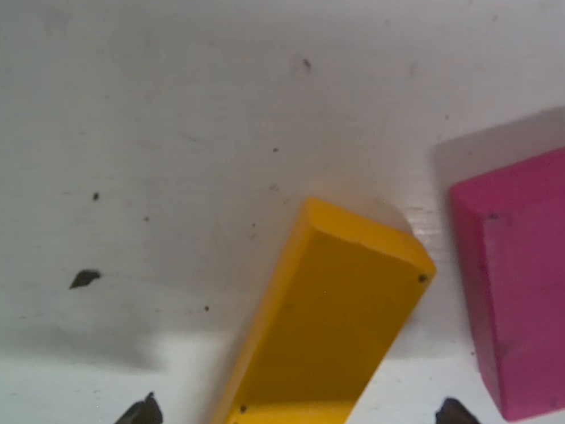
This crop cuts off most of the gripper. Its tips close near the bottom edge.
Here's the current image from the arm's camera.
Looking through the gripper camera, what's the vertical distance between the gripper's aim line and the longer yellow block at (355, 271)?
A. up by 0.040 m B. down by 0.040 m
A

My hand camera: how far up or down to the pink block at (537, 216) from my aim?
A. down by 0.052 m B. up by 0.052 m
B

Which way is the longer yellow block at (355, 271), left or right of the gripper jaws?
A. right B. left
A

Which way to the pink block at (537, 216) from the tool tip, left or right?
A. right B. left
A

